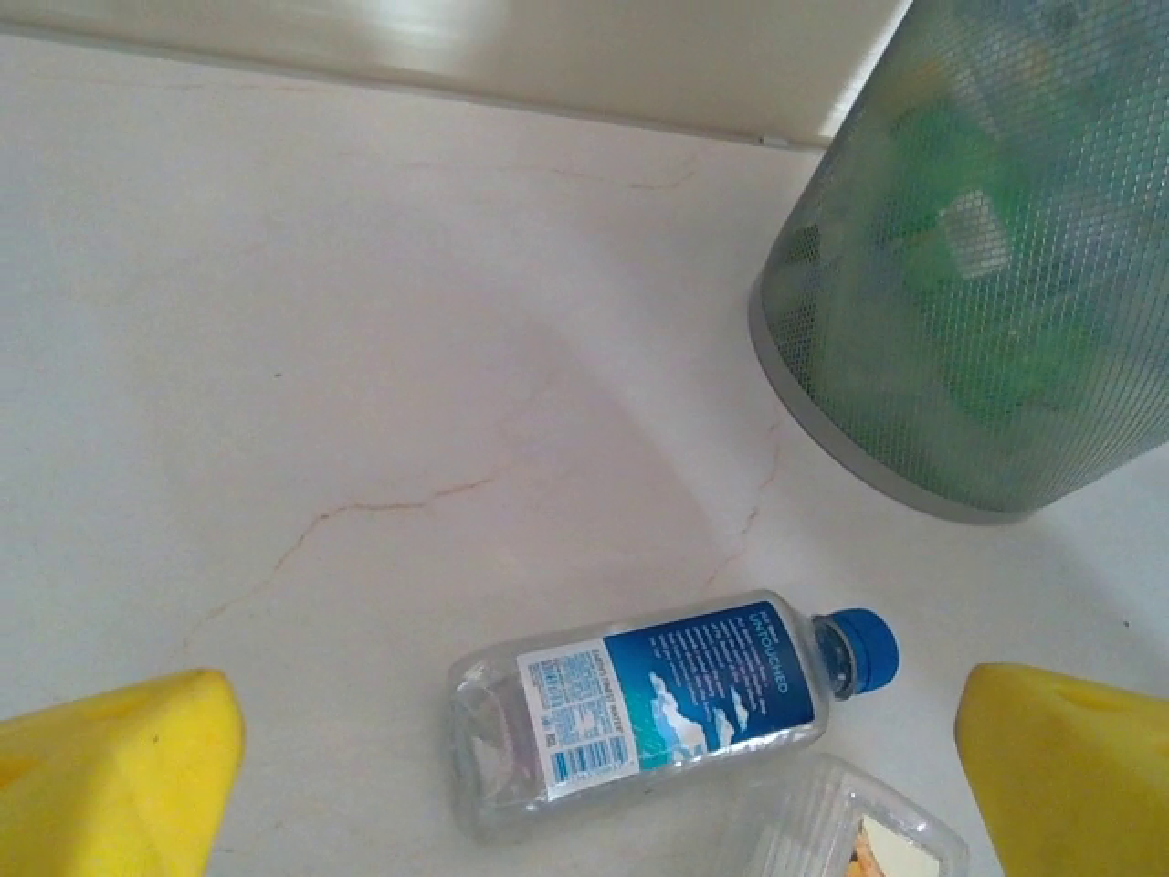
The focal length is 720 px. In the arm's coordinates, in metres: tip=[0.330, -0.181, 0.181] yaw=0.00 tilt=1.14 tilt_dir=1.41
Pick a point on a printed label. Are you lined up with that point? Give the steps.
Printed label: at (623, 704)
Spot straight below the gripper: (428, 870)
Error right in the picture: about 0.045 m
Error up in the picture: about 0.038 m
Picture right, in the arm's axes = (cos(yaw), sin(yaw)) = (cos(0.00), sin(0.00)) = (1.000, 0.000)
Picture up, in the arm's axes = (-sin(yaw), cos(yaw)) = (0.000, 1.000)
Move = error right * picture right + error up * picture up = 0.045 * (1.000, 0.000) + 0.038 * (0.000, 1.000) = (0.045, 0.038) m
New position = tip + move = (0.330, -0.181) + (0.045, 0.038) = (0.375, -0.143) m
Distance to move = sqrt(0.045^2 + 0.038^2) = 0.059 m
Lined up (within 0.02 m)? 0.059 >= 0.02, so no
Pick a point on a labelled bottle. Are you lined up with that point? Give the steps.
Labelled bottle: at (581, 717)
Spot straight below the gripper: (428, 870)
Error right in the picture: about 0.033 m
Error up in the picture: about 0.034 m
Picture right, in the arm's axes = (cos(yaw), sin(yaw)) = (cos(0.00), sin(0.00)) = (1.000, 0.000)
Picture up, in the arm's axes = (-sin(yaw), cos(yaw)) = (0.000, 1.000)
Move = error right * picture right + error up * picture up = 0.033 * (1.000, 0.000) + 0.034 * (0.000, 1.000) = (0.033, 0.034) m
New position = tip + move = (0.330, -0.181) + (0.033, 0.034) = (0.363, -0.147) m
Distance to move = sqrt(0.033^2 + 0.034^2) = 0.047 m
Lined up (within 0.02 m)? 0.047 >= 0.02, so no
